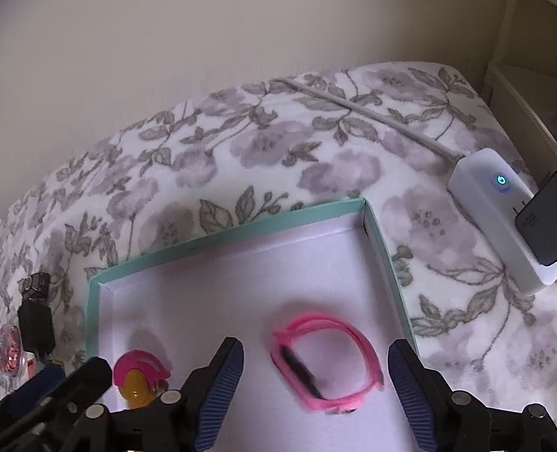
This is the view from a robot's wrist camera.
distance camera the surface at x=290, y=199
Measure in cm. 22.4 cm
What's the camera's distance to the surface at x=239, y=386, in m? 0.159 m
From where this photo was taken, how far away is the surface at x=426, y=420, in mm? 56 mm
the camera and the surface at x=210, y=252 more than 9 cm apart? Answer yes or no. Yes
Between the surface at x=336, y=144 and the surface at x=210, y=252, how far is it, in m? 0.143 m
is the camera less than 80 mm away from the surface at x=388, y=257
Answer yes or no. No
